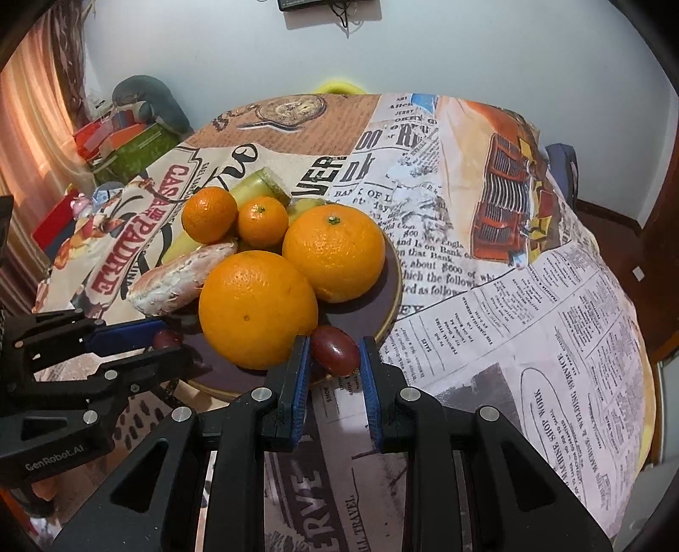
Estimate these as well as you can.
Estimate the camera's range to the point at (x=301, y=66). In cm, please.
88.9 centimeters
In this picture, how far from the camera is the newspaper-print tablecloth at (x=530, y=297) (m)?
0.153 meters
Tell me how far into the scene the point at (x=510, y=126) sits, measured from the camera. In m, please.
0.294 meters
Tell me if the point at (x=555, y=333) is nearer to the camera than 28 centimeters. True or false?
true
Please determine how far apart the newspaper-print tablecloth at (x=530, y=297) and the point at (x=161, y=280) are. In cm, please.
24.9 centimeters
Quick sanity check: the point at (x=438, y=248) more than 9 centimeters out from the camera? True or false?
true
